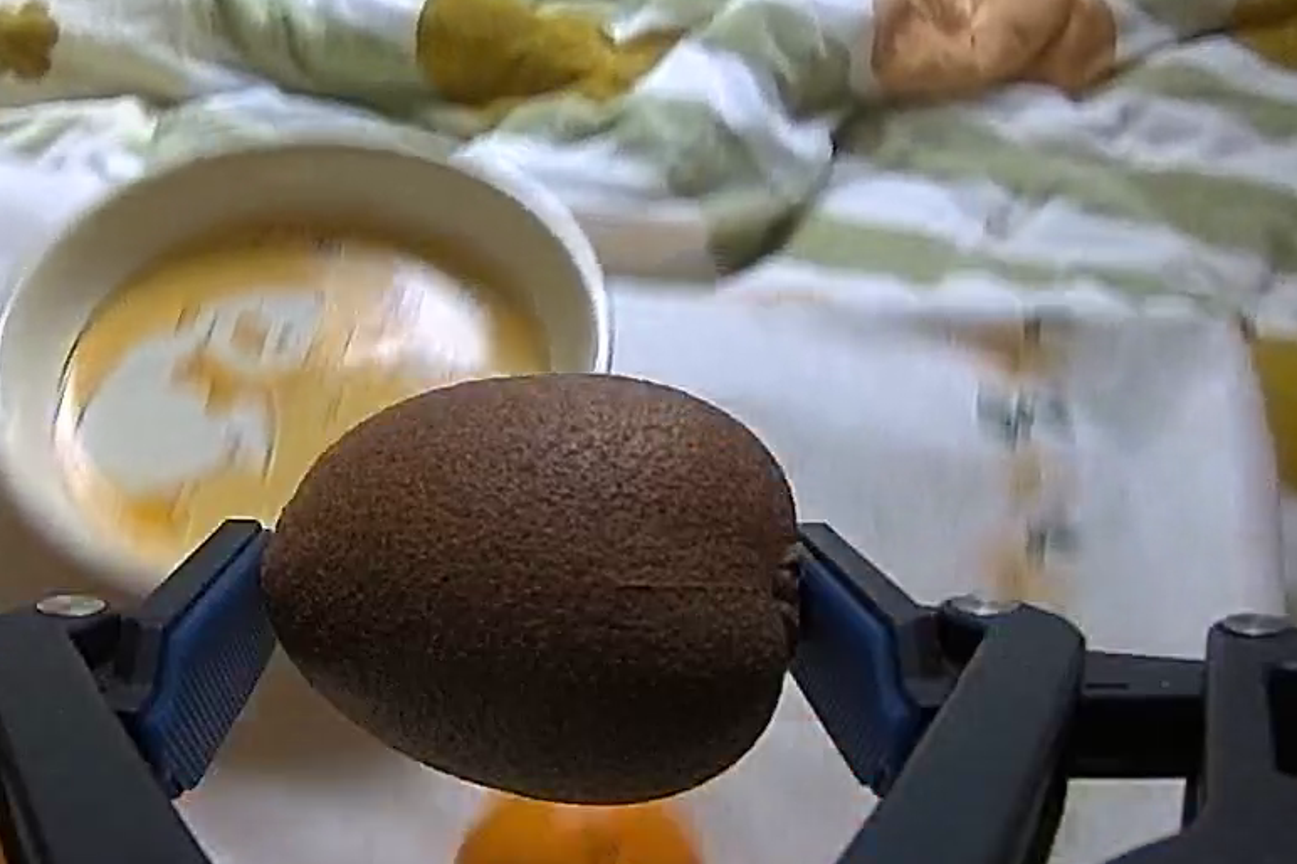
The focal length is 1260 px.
On screen, relative to the brown kiwi, is the bowl @ (x=553, y=259) up or down?
Options: down | up
up
which direction in depth does the brown kiwi travel to get to the flowered cloth @ (x=1091, y=427): farther from the camera or closer to it?
Options: farther | closer
farther
Horizontal direction for moving the bowl @ (x=553, y=259) to the flowered cloth @ (x=1091, y=427)? (left/right)
Options: right | left
right
With fingers that open to 4.1 inches, is the brown kiwi narrow enough for the gripper to close around it?
Options: No | Yes
Yes
The flowered cloth @ (x=1091, y=427) is the destination. Which way should the brown kiwi be pushed: left or right?
Options: right | left
right
Toward the flowered cloth @ (x=1091, y=427), does the bowl @ (x=553, y=259) need to move up or down in the image?
Options: up | down
down
Look at the bowl @ (x=553, y=259). Is the brown kiwi closer to the camera than that, or farther?
Options: closer | farther
closer
